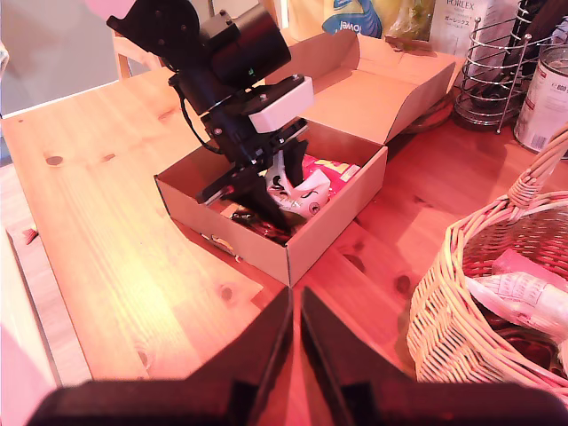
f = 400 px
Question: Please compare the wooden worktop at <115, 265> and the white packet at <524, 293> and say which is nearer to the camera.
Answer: white packet

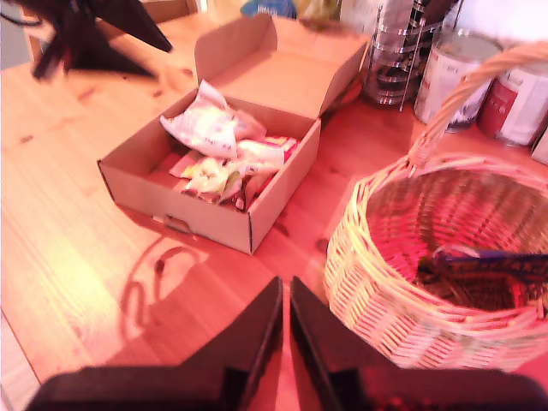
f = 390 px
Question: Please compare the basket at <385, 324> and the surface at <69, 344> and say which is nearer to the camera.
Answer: basket at <385, 324>

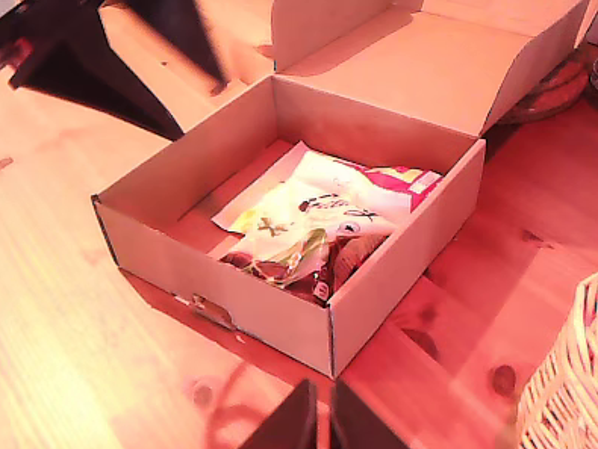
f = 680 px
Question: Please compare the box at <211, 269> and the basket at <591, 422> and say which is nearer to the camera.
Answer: basket

